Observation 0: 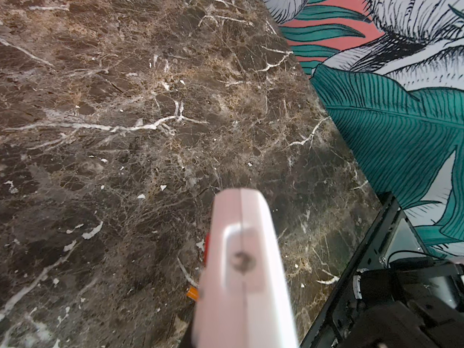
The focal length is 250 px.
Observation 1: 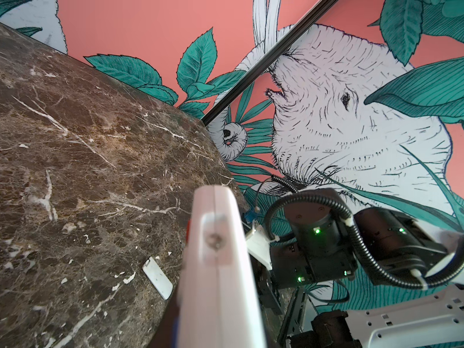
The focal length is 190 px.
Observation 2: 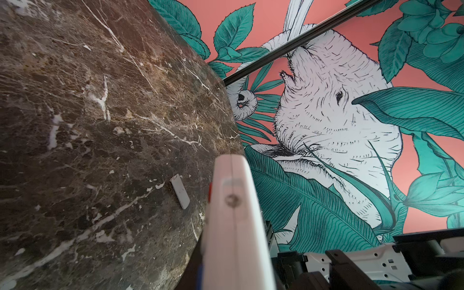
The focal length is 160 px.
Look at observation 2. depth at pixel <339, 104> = 28.2 inches
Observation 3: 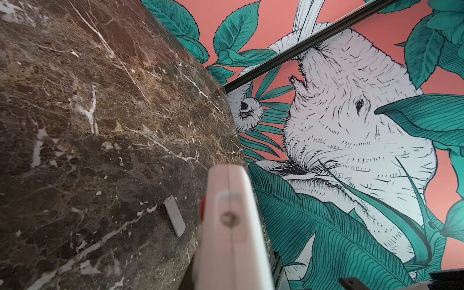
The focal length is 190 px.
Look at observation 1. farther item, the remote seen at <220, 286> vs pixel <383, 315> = pixel <383, 315>
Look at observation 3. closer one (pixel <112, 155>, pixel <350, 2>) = pixel <112, 155>
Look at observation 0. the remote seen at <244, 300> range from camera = 2.3 inches
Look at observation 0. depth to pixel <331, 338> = 14.4 inches
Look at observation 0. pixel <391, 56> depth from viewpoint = 21.6 inches
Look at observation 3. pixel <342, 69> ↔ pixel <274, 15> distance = 13.6 inches
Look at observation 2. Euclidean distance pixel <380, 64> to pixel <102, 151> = 38.1 inches
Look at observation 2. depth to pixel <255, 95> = 34.8 inches
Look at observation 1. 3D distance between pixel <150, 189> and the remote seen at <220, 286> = 14.7 inches
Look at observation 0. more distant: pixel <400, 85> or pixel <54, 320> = pixel <400, 85>
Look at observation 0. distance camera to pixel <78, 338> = 8.7 inches
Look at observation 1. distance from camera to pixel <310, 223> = 9.6 inches
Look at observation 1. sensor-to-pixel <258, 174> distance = 33.2 inches
